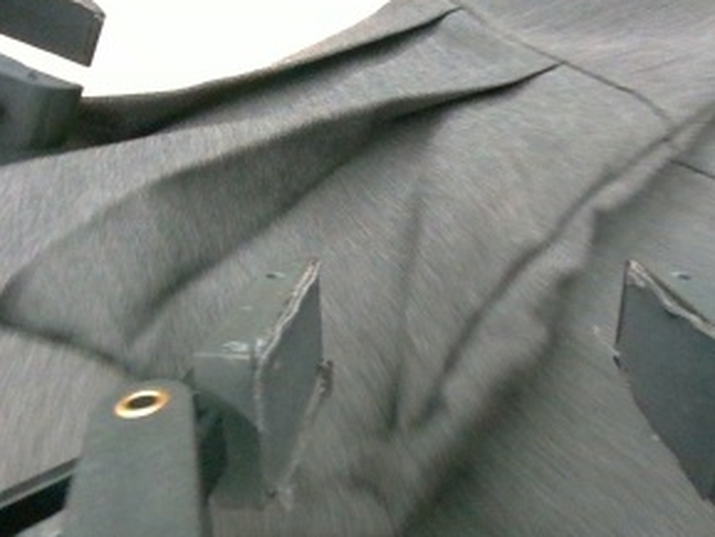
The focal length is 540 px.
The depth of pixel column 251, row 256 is 17.6 cm.
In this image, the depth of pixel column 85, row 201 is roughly 15.5 cm.
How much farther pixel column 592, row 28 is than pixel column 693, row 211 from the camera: 4.8 cm.
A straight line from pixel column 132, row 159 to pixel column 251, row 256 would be 4.4 cm long.
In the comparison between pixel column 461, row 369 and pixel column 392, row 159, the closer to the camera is pixel column 461, row 369.
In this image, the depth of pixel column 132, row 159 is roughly 16.8 cm.
